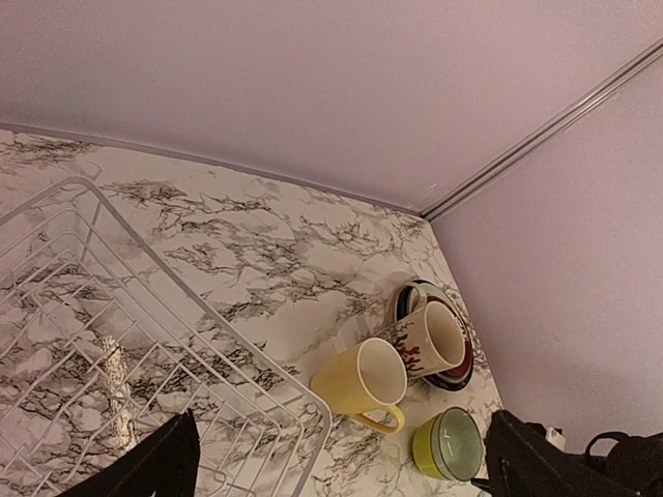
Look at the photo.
Input: Should someone behind the camera, looking the same way, grab the lime-green bowl at (x=448, y=444) with their right or left hand to avoid reaching across their body?
Output: right
Input: If a vertical line through the gripper splits the frame and I delete the piece lacking the beige mug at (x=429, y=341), is it the left or right piece that gets deleted?
Output: left
Input: Do you disagree or agree: the gripper isn't to the left of the beige mug in the wrist camera image.
Output: disagree
